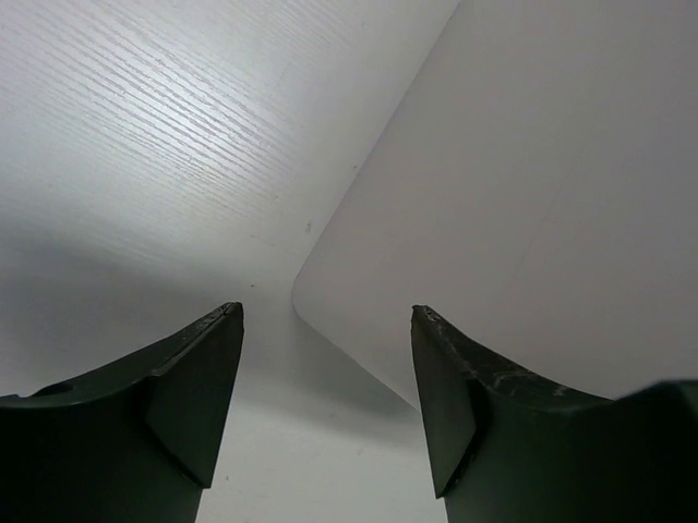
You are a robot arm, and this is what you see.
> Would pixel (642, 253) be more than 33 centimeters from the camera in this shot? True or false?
false
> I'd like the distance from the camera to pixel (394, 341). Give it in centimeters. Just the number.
20.3
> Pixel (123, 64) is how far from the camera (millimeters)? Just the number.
216
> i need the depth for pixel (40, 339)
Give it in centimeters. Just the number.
22.3
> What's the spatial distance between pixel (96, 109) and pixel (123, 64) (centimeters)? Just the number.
2.7
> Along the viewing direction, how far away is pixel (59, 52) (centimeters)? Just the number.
20.3
